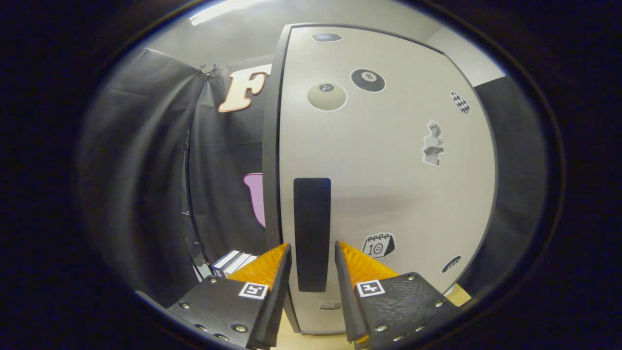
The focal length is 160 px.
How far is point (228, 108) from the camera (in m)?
0.607
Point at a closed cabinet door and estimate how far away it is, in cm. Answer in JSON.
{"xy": [388, 194], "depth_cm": 15.0}
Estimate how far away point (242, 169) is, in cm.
60.7
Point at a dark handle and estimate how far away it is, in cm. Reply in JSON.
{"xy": [312, 233], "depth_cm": 14.7}
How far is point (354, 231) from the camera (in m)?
0.152
